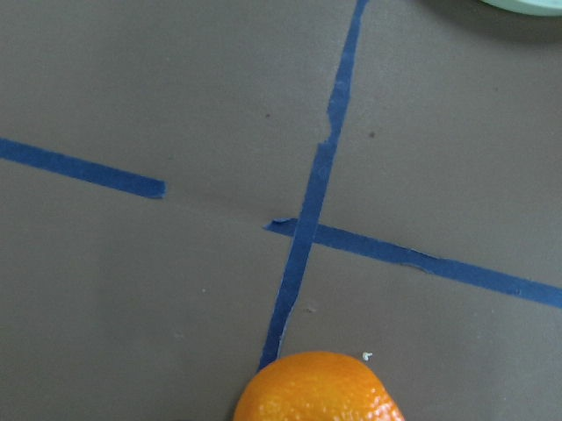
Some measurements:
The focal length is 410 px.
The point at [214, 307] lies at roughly 7.7 inches from the camera.
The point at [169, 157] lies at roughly 8.0 inches from the camera.
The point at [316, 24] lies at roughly 8.5 inches from the camera.
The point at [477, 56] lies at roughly 8.6 inches from the camera.
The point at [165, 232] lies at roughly 7.8 inches from the camera.
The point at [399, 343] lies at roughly 7.8 inches from the camera.
